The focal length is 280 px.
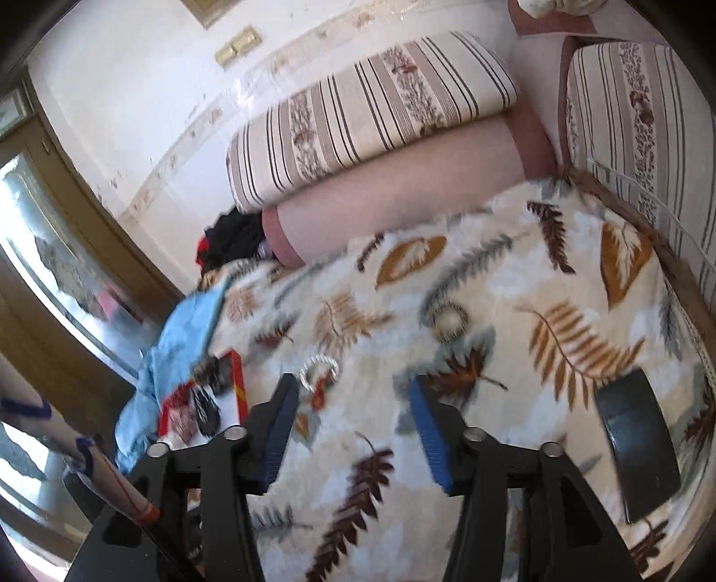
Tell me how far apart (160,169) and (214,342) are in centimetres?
85.4

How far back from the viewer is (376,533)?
22.2 cm

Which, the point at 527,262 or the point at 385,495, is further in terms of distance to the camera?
the point at 527,262

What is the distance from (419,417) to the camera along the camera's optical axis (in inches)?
3.99

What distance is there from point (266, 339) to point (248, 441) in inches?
20.33

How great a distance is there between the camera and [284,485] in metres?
0.313

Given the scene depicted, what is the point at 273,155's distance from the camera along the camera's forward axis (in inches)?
22.79

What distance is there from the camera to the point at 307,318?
0.544 m

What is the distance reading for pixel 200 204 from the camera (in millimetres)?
985

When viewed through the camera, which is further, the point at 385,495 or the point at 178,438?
the point at 178,438

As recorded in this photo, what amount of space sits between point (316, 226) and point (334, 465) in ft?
1.828

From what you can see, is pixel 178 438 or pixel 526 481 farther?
pixel 178 438

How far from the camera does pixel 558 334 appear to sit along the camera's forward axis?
26.7cm

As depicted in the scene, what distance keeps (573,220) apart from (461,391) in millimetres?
354

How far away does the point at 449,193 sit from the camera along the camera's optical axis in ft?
1.801

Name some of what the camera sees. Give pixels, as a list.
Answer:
- dark beaded bracelet (445, 320)
- pearl bracelet (320, 370)

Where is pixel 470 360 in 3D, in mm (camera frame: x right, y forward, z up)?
(147, 319, -64)

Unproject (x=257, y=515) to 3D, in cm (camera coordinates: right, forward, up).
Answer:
(-13.5, 29.0, -28.9)
